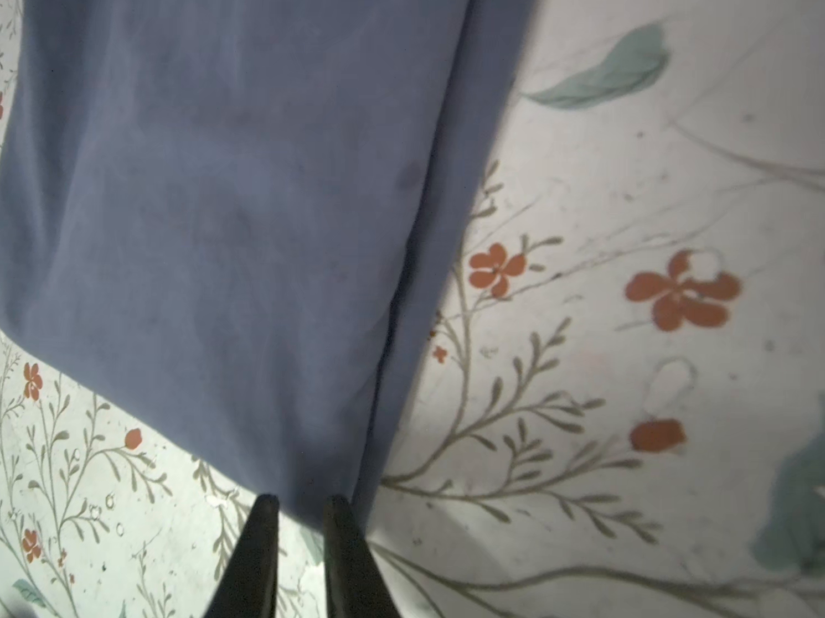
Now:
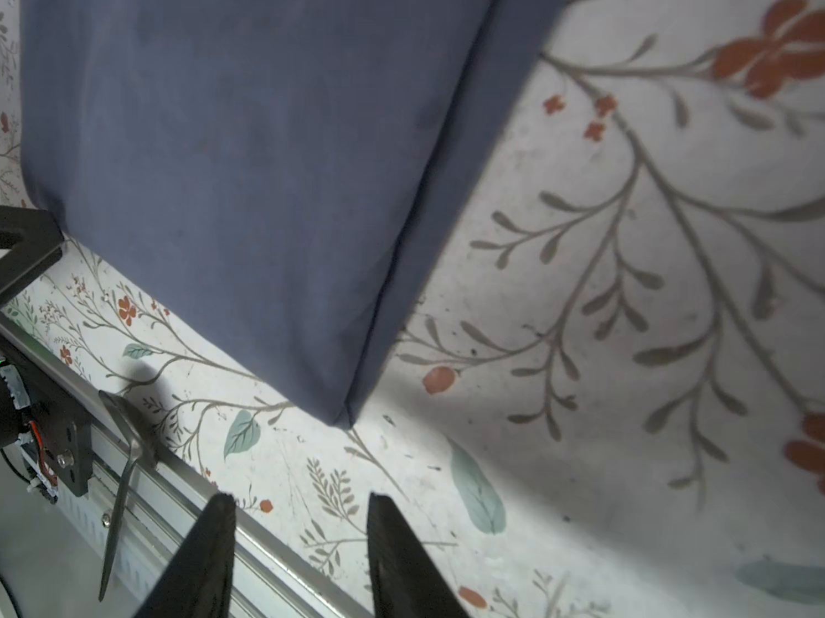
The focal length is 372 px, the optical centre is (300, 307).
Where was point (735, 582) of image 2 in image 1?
out of view
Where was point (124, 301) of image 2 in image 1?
[31, 535]
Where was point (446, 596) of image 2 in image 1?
on the gripper
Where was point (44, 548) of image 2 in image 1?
out of view
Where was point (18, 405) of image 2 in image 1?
out of view
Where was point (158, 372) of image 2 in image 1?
out of view
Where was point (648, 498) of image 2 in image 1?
out of view
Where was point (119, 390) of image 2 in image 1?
out of view
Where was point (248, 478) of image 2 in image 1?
out of view
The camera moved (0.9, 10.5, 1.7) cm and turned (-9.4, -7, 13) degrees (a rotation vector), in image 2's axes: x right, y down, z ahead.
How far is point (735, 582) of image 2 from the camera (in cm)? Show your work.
In image 1: out of view, so can't triangulate
Depth by eye ~ 8.6 cm
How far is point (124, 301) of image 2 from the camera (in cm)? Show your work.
In image 1: (31, 535)
Lens distortion: small, but non-square pixels can throw off triangulation
Depth by eye ~ 20.7 cm
